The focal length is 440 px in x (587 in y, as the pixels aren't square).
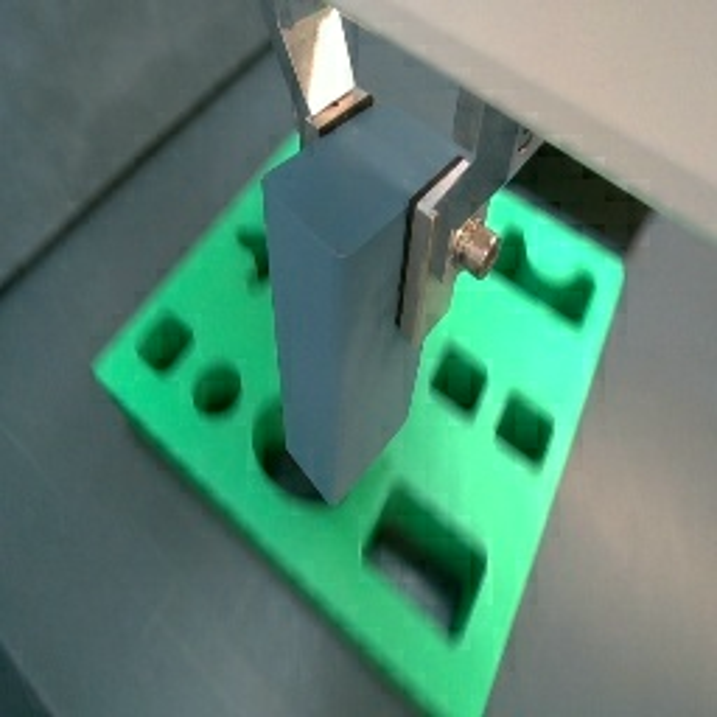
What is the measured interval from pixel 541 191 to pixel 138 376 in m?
0.325

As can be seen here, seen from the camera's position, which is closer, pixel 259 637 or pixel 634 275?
pixel 259 637

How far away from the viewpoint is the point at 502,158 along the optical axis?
98mm

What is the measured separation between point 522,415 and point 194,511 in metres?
0.194

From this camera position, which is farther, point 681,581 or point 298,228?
point 681,581

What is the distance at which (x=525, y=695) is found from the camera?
22.5 centimetres

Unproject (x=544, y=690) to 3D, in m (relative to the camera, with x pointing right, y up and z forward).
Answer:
(0.101, -0.128, 0.226)

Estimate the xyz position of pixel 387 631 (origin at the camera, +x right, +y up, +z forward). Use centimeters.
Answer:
(1.7, -8.9, 19.1)

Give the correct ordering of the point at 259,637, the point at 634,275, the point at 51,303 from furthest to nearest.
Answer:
the point at 634,275, the point at 51,303, the point at 259,637

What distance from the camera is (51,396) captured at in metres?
0.287

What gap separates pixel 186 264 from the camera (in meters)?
0.269

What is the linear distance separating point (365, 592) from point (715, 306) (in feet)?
1.048

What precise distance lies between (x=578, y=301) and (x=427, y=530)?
0.517ft

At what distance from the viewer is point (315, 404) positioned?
6.06 inches

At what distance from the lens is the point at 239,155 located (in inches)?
15.09

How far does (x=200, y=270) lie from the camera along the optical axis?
26.8 centimetres

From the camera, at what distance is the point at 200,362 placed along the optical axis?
242 millimetres

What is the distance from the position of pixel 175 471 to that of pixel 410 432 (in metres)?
0.146

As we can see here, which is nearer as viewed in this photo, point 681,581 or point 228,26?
point 681,581

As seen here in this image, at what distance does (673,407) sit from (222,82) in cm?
43.2

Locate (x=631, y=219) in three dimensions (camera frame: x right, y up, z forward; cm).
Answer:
(21.7, 8.2, 33.4)

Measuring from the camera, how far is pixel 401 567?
245 millimetres

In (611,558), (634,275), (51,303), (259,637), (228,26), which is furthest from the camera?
(228,26)
